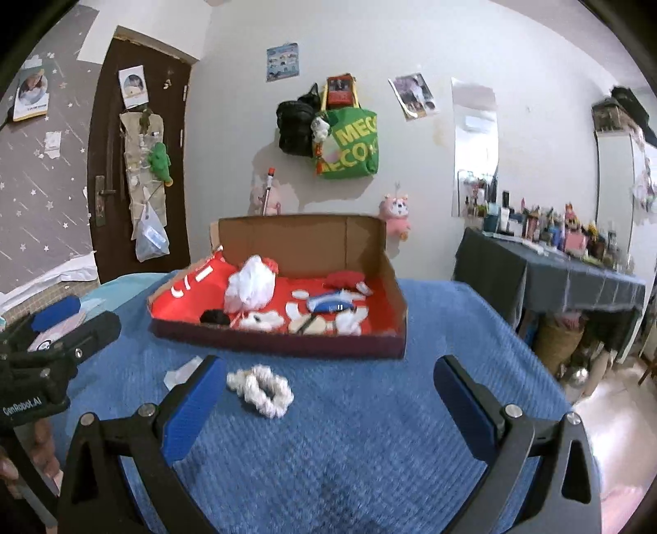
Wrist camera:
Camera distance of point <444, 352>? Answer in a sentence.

Point <444, 352> sits 297 mm from the camera.

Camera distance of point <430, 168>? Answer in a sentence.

Point <430, 168> sits 1196 mm from the camera.

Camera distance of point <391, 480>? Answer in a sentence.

Point <391, 480> sits 144 mm from the camera.

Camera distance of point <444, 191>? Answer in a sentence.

Point <444, 191> sits 1231 mm from the camera.

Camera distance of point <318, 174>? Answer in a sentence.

Point <318, 174> sits 1181 mm from the camera.

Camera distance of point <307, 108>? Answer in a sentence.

Point <307, 108> sits 1005 mm from the camera.

